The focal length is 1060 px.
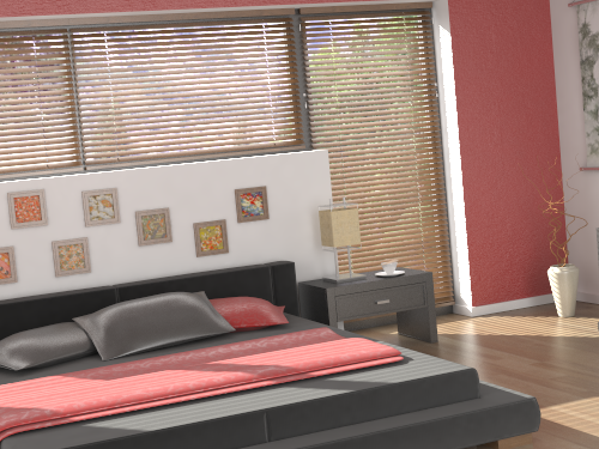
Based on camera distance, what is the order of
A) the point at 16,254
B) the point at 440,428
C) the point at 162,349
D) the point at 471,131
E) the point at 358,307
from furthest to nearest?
the point at 471,131, the point at 358,307, the point at 16,254, the point at 162,349, the point at 440,428

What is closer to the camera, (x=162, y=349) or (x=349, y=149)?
(x=162, y=349)

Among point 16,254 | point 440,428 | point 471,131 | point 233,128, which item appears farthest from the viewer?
point 471,131

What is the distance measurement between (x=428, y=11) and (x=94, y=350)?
3343mm

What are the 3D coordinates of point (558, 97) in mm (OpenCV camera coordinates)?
(1762, -864, 7287)

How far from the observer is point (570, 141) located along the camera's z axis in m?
7.22

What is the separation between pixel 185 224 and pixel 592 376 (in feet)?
7.90

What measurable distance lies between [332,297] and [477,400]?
192 cm

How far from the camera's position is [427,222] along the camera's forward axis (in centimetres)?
721

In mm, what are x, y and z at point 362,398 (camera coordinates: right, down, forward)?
(240, 665, 4076)

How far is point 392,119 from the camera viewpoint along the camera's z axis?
7.07 m

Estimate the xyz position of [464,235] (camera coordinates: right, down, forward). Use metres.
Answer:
(1.09, 0.07, 7.08)

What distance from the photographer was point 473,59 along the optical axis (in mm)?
7028

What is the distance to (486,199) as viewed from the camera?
23.3ft

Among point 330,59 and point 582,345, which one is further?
point 330,59

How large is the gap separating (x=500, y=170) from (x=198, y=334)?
2.75m

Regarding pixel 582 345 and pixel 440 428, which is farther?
pixel 582 345

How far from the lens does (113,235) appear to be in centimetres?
599

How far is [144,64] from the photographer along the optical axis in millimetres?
6299

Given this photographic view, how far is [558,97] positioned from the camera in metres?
7.29

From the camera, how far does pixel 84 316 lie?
5.40 metres

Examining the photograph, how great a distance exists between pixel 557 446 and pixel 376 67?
344cm

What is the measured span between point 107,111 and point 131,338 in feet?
5.38
